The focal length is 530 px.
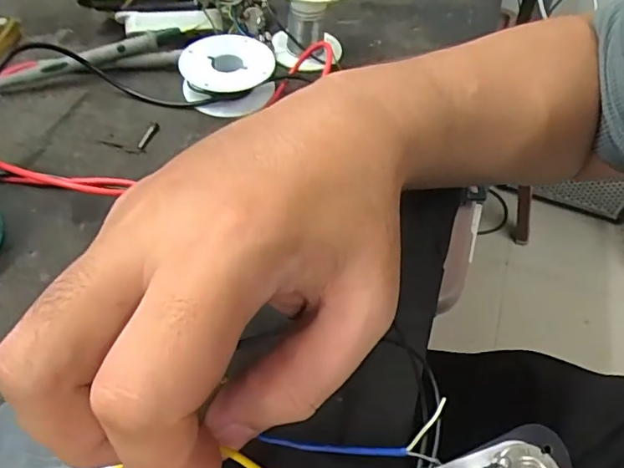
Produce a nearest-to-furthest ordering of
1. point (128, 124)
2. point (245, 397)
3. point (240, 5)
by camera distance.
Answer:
point (245, 397) → point (128, 124) → point (240, 5)

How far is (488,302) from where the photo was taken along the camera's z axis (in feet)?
4.021

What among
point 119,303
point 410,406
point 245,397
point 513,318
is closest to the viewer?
point 119,303

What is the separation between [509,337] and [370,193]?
3.737 feet

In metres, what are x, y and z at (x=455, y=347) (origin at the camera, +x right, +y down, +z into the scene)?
(0.327, 0.259, 1.199)

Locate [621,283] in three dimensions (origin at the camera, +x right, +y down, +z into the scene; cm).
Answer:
(71.2, 11.5, 121.2)

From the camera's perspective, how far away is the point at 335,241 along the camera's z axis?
0.157m

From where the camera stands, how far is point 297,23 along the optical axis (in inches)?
14.51

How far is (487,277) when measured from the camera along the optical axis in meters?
1.234

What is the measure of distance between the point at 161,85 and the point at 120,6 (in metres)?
0.069

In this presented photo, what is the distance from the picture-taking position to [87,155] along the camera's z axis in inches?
12.39

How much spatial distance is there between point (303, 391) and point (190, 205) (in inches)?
2.63

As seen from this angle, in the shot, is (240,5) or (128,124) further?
(240,5)

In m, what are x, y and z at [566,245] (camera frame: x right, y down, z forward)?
(0.604, 0.027, 1.246)

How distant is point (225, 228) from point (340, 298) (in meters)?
0.046

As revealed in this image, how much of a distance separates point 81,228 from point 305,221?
178 millimetres

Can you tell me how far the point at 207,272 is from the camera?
0.130 metres

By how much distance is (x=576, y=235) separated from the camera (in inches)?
49.18

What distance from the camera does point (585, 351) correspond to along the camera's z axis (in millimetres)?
1153

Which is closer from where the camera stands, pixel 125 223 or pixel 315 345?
pixel 125 223

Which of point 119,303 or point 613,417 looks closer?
point 119,303

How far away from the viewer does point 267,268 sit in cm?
13.9

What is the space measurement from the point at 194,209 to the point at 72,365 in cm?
4.9
